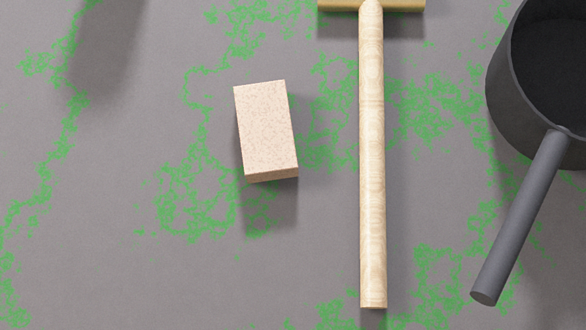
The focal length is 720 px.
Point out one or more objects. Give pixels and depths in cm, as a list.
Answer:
- box [265,131]: 69.1 cm

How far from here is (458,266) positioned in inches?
27.11

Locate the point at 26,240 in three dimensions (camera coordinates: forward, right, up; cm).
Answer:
(70.4, -26.0, -7.4)

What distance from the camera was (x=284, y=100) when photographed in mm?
699

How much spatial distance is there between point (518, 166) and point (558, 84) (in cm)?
9.6

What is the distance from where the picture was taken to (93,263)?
27.43 inches

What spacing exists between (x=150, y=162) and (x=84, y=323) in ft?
0.546

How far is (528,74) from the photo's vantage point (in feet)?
2.407

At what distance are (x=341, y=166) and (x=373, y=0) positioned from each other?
17.3cm

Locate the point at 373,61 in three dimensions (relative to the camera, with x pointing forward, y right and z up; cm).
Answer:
(71.8, 8.0, 10.3)

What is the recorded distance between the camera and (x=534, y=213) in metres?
0.592

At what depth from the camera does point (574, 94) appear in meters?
0.727

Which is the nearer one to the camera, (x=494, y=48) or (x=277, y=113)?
(x=277, y=113)

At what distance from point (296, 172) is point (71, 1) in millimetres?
309

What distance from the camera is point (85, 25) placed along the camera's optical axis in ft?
2.503

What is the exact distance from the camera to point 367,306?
0.658 metres

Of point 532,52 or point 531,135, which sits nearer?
point 531,135
